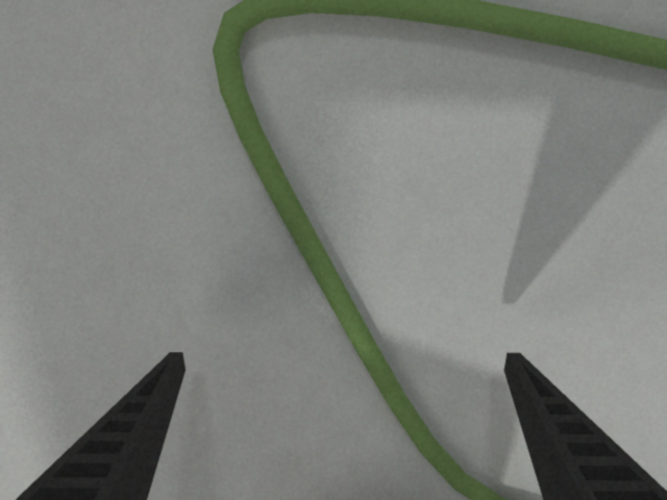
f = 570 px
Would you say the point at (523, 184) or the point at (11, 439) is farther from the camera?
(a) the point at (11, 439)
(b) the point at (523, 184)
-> (a) the point at (11, 439)
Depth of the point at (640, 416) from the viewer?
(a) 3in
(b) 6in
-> (b) 6in
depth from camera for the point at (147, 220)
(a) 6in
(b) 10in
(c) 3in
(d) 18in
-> (a) 6in
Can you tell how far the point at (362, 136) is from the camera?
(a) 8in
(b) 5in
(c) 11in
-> (b) 5in
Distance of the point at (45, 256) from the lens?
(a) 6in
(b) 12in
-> (a) 6in
